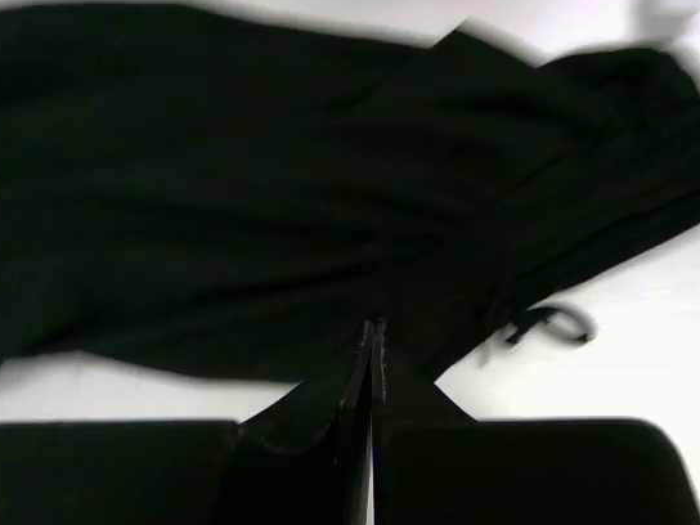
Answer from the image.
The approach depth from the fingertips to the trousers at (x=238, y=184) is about 16.5 centimeters.
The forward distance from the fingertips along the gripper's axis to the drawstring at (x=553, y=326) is 8.1 centimeters.
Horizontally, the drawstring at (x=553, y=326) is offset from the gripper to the right.
